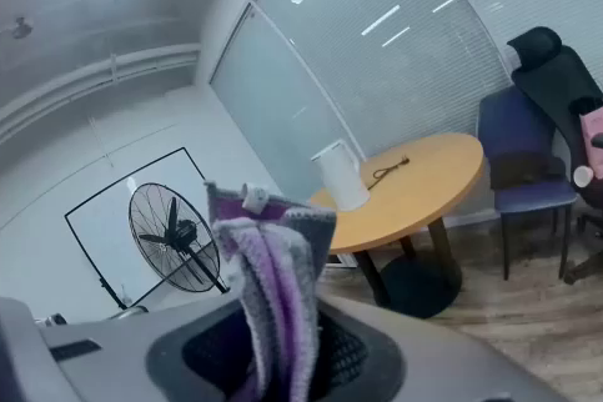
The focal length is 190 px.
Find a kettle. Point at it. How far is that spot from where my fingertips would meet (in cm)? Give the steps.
Where the fingertips would meet: at (269, 283), depth: about 10.7 cm
Kettle: at (337, 162), depth: about 67.0 cm
Ahead = object depth - fingertip depth = 67.0 - 10.7 = 56.3 cm
Right of the fingertips: about 21.4 cm
Down from the fingertips: about -17.2 cm
Total distance = sqrt(ahead^2 + right^2 + down^2) = sqrt(56.3^2 + 21.4^2 + (-17.2)^2) = 62.6 cm
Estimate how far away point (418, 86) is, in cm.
87.2
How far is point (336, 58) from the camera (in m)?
1.08
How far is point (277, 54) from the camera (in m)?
1.32
